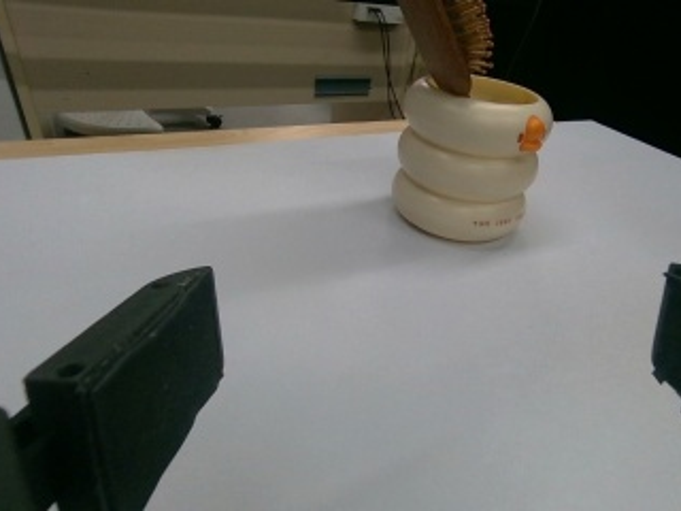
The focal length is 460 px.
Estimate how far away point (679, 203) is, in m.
0.461
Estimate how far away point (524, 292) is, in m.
0.296
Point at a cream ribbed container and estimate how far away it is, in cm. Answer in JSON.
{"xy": [473, 137], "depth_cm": 28.7}
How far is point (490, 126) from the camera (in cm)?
28.3
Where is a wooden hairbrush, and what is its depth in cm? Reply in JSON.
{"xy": [447, 24], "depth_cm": 25.4}
